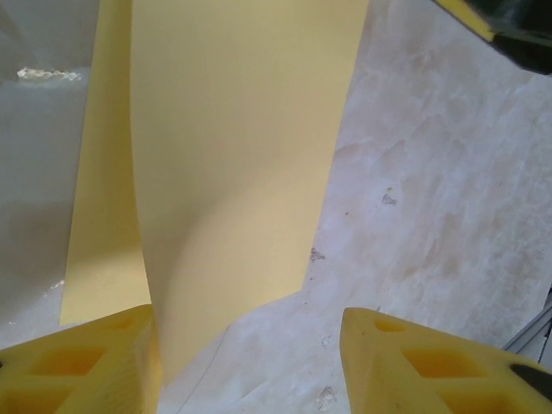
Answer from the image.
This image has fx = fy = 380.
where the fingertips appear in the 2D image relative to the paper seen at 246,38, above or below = Below.
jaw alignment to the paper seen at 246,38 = Left: 0.3 centimetres; up: 6.2 centimetres.
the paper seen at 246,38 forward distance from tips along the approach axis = 5.7 centimetres.
